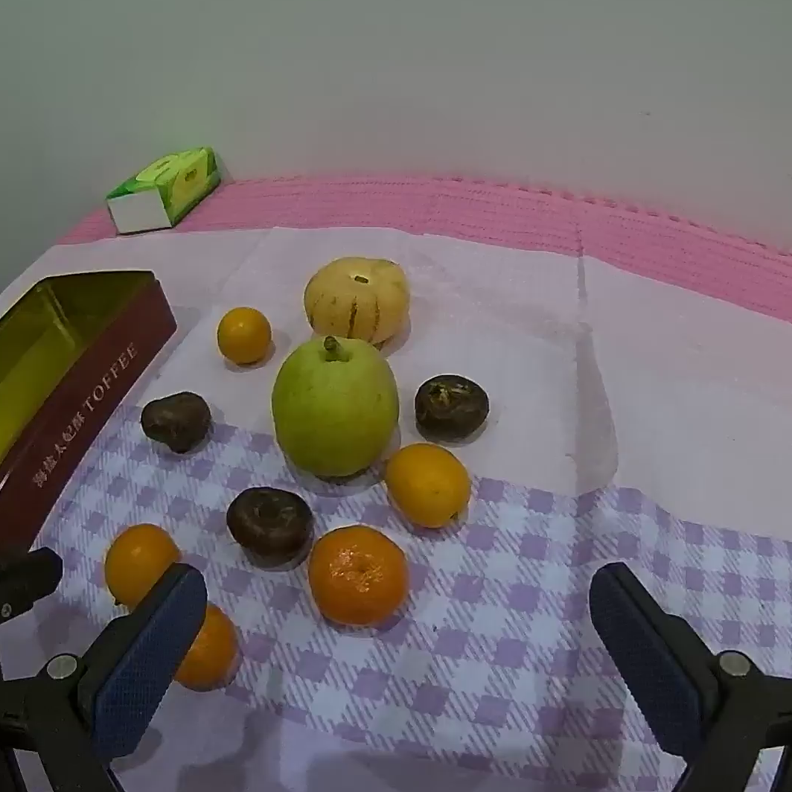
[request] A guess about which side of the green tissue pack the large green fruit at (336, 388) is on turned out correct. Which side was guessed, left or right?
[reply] Right
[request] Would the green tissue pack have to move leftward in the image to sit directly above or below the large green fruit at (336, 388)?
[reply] No
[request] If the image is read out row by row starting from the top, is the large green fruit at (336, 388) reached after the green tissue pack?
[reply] Yes
